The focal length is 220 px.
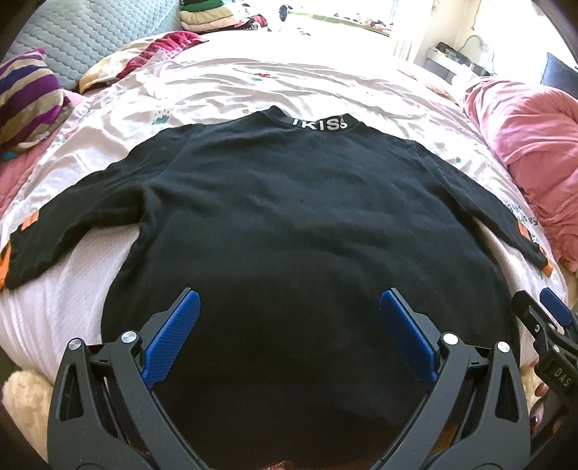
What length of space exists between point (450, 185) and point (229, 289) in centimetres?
32.7

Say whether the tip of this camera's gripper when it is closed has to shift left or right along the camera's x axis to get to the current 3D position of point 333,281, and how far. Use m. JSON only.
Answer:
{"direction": "right", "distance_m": 0.035}

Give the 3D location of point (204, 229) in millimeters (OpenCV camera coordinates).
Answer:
(-70, -1, 178)

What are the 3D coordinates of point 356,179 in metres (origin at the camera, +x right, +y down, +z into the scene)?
(0.081, -0.062, 0.255)

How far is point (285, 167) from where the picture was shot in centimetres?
25.5

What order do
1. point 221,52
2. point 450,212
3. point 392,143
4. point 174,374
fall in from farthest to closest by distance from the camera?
1. point 221,52
2. point 392,143
3. point 450,212
4. point 174,374

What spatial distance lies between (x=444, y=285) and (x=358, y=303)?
10.0cm

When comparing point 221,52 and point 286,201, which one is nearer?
point 286,201

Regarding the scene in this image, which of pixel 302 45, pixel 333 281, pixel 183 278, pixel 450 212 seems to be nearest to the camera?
pixel 183 278

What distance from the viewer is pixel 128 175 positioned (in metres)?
0.200

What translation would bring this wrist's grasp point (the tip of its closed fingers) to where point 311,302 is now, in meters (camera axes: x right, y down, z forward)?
(0.017, 0.016, 0.024)

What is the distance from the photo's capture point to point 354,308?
0.514ft

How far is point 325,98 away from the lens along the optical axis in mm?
407

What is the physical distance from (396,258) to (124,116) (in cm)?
51.6

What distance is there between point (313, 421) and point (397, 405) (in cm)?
6.8

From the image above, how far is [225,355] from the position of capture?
123 millimetres

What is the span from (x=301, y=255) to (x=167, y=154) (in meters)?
0.196

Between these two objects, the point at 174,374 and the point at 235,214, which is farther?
the point at 235,214

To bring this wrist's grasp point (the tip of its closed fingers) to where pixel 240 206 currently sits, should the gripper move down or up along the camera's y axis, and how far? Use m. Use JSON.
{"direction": "up", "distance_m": 0.058}

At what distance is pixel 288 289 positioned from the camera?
0.156 meters

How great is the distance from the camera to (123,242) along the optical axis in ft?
0.548

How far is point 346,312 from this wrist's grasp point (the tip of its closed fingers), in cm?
5.6

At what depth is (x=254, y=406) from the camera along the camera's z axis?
110 mm

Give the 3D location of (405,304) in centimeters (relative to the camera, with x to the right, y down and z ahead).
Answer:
(5.5, 3.4, 9.0)

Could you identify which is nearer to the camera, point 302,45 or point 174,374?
point 174,374

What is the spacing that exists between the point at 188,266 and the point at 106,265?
9.2cm

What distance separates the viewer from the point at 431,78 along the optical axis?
908mm
